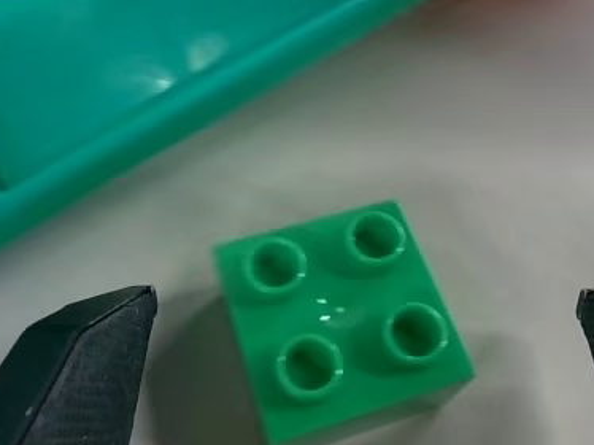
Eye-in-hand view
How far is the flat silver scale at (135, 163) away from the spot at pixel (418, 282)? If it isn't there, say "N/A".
N/A

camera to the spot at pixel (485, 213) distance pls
12.9 cm

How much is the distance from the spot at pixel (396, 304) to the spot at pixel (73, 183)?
5.5 cm

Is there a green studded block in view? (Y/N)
Y

